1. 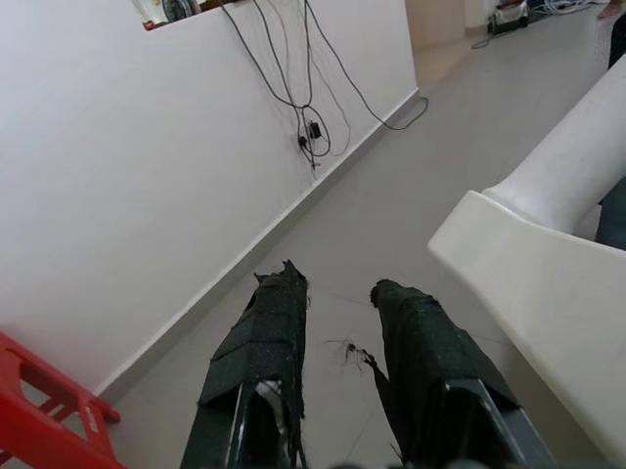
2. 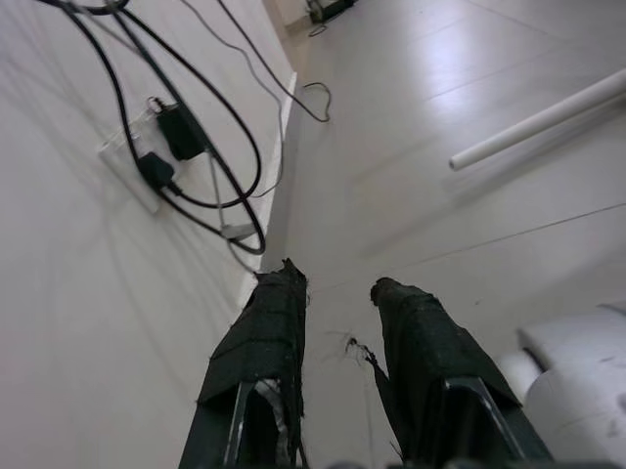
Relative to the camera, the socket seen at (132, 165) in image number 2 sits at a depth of 42.0 cm.
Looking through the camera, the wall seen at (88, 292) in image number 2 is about 32.1 cm away.
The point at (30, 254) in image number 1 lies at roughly 97.6 cm from the camera.
